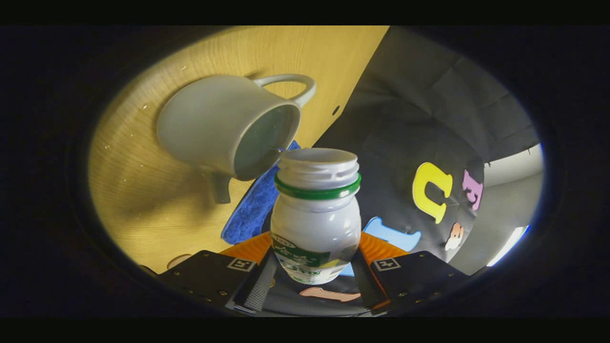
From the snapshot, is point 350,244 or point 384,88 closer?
point 350,244

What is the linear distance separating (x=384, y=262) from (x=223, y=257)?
0.343 ft

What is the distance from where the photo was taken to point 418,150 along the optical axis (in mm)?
480

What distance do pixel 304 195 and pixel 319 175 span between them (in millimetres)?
13

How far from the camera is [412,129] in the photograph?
0.457m

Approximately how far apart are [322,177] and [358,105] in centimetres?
59.8

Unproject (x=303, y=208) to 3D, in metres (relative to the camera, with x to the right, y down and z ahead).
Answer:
(-0.001, 0.015, 0.077)

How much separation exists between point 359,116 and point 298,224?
59.1 cm

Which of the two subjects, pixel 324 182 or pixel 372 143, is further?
pixel 372 143

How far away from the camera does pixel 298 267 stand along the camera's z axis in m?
0.093

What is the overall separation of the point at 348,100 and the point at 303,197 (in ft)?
2.004

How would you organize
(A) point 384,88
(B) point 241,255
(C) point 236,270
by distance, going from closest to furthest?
(C) point 236,270, (B) point 241,255, (A) point 384,88

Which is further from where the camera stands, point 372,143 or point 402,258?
point 372,143

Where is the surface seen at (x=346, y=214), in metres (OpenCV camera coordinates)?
(0.024, 0.021, 0.082)

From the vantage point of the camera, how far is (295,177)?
73 millimetres

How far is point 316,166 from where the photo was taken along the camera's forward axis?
68 mm

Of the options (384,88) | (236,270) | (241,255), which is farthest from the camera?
(384,88)

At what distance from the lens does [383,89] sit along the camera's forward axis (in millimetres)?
425

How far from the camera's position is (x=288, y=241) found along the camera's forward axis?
0.084 meters

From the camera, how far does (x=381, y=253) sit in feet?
0.271

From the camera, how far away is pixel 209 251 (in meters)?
0.071

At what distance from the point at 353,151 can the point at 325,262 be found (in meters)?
0.546

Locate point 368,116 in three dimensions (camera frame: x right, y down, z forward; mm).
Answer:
(262, -315, 495)
